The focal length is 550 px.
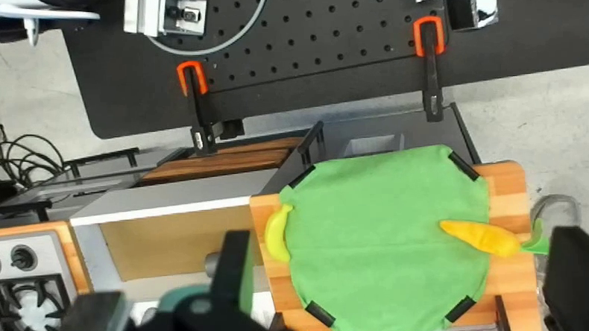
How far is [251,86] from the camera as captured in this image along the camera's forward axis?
0.66 m

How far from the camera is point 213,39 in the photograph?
64.8 centimetres

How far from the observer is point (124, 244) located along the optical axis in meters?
1.03

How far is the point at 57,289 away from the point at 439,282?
0.69 m

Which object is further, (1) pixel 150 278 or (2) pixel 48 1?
(1) pixel 150 278

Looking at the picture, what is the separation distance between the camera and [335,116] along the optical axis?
1.35 m

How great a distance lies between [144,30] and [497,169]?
485 millimetres

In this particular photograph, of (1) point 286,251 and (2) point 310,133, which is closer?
(1) point 286,251

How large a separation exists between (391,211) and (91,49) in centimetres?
45.0

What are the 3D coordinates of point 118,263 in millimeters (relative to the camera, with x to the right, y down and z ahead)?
(-336, 189, 1051)

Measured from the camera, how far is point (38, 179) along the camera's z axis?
1.68 meters

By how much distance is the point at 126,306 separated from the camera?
0.11 m

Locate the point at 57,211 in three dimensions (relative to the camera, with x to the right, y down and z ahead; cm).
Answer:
(-45.5, 8.9, 106.0)

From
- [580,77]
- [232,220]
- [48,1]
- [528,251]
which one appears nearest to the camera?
[48,1]

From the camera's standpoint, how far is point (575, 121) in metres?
1.25

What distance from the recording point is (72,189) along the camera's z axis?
1240 mm

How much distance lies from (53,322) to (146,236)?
248 mm
